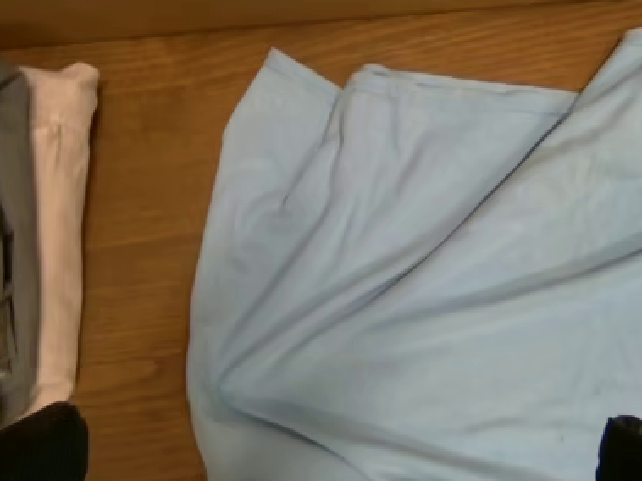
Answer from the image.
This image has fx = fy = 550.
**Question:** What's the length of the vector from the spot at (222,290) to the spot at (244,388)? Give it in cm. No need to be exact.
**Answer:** approx. 7 centimeters

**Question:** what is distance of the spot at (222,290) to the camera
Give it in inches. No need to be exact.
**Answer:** approx. 16 inches

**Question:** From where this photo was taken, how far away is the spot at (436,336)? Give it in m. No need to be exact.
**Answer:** approx. 0.41 meters

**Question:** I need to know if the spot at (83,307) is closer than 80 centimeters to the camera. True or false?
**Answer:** true

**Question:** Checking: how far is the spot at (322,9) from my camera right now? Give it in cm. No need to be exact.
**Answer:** approx. 43 centimeters

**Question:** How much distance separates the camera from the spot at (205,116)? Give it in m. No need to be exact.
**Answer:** approx. 0.44 meters

